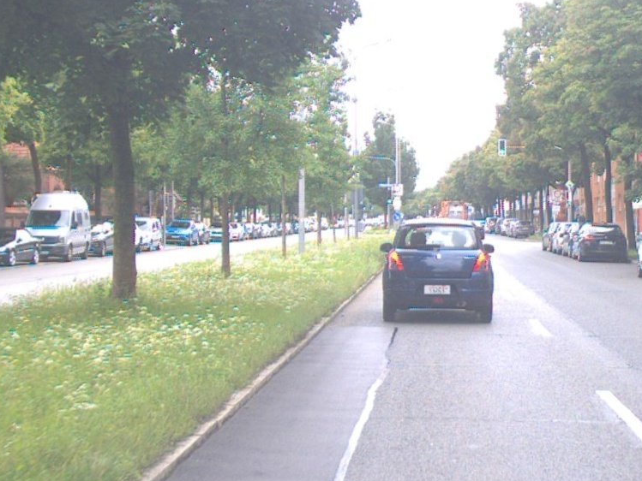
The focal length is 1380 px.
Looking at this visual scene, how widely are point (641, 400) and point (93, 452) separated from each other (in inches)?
217

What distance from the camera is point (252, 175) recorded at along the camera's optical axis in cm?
2785

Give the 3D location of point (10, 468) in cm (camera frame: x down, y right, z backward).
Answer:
(108, -153, -712)

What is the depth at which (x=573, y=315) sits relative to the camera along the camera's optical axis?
859 inches

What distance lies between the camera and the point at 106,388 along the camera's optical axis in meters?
9.36

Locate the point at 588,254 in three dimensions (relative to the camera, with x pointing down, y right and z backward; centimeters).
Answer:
(53, 1028, -5256)

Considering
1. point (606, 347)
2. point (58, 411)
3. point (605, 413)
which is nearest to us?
point (58, 411)

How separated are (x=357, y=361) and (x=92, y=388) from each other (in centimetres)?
609

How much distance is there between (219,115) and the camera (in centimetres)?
2620

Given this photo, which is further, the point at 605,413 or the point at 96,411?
the point at 605,413

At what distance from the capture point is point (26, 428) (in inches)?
317

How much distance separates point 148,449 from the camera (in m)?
7.85

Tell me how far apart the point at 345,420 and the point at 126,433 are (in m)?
2.67

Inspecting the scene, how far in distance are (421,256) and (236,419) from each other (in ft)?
31.9

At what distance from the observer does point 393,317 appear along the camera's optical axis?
20.1 meters

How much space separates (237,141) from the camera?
2825cm

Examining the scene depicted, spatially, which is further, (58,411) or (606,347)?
(606,347)

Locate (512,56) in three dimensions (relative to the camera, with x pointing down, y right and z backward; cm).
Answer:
(-911, 990, -7114)

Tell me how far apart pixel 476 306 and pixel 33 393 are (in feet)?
39.4

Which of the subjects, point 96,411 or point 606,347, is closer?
point 96,411

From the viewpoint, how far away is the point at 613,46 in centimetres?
4161

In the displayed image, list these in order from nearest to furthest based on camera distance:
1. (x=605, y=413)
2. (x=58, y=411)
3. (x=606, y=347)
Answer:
(x=58, y=411) → (x=605, y=413) → (x=606, y=347)

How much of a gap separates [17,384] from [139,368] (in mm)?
1605
